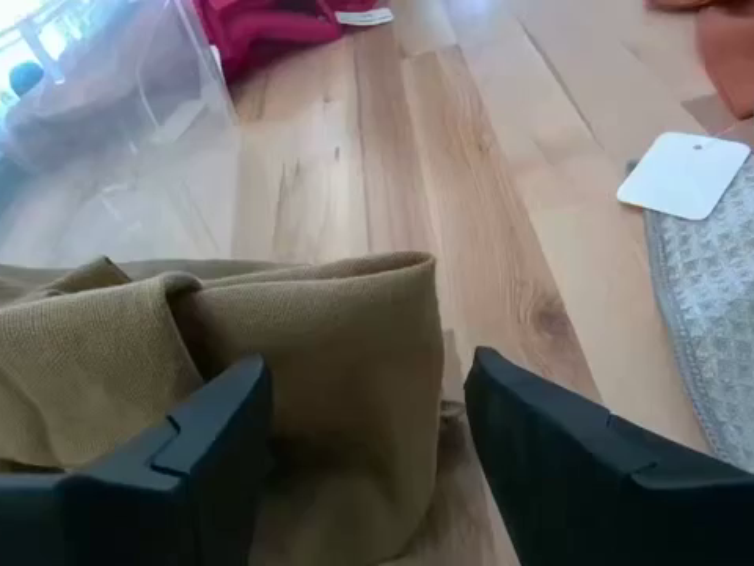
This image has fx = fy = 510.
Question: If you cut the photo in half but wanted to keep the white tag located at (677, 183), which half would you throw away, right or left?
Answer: left

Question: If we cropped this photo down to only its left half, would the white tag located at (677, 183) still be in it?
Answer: no

